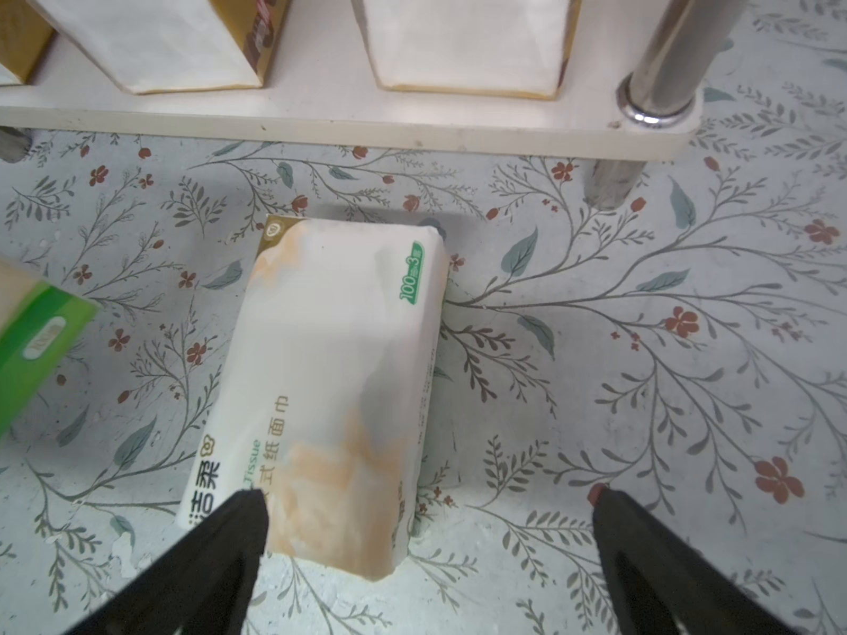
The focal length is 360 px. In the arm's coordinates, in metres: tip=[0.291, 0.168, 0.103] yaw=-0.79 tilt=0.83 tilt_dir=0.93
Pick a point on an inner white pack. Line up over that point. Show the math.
Inner white pack: pixel (315, 426)
Spot straight below the gripper: (458, 484)
Gap right in the image ≈ -0.051 m
Gap up in the image ≈ 0.022 m
Image right, in the arm's axes = (cos(yaw), sin(yaw)) = (cos(-0.79), sin(-0.79)) = (0.704, -0.710)
Image up, in the arm's axes = (-sin(yaw), cos(yaw)) = (0.710, 0.704)
Move = gap right × image right + gap up × image up = -0.051 × (0.704, -0.710) + 0.022 × (0.710, 0.704) = (-0.020, 0.052) m
Target = tip + move = (0.291, 0.168) + (-0.020, 0.052) = (0.271, 0.220) m
Length of the move = √((-0.020)² + 0.052²) = 0.056 m
Lined up to begin with (within 0.02 m)? 0.056 ≥ 0.02, so no
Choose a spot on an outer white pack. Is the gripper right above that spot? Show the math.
Outer white pack: pixel (160, 45)
Spot straight below the gripper: (458, 484)
Gap right in the image ≈ -0.134 m
Gap up in the image ≈ 0.185 m
Image right, in the arm's axes = (cos(yaw), sin(yaw)) = (cos(-0.79), sin(-0.79)) = (0.704, -0.710)
Image up, in the arm's axes = (-sin(yaw), cos(yaw)) = (0.710, 0.704)
Move = gap right × image right + gap up × image up = -0.134 × (0.704, -0.710) + 0.185 × (0.710, 0.704) = (0.037, 0.225) m
Target = tip + move = (0.291, 0.168) + (0.037, 0.225) = (0.328, 0.393) m
Length of the move = √(0.037² + 0.225²) = 0.228 m
Lined up (within 0.02 m)? 0.228 ≥ 0.02, so no
